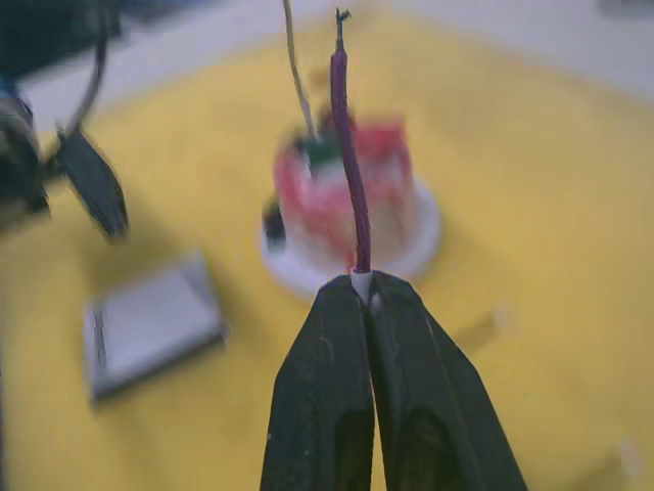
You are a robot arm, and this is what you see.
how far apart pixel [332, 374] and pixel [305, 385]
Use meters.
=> approx. 0.005 meters
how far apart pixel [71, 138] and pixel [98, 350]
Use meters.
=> approx. 0.131 meters
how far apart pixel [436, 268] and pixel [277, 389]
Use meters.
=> approx. 0.198 meters
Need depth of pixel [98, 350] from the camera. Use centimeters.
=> approx. 25.3 centimeters
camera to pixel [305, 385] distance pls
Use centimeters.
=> approx. 6.4 centimeters
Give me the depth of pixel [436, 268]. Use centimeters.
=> approx. 24.7 centimeters
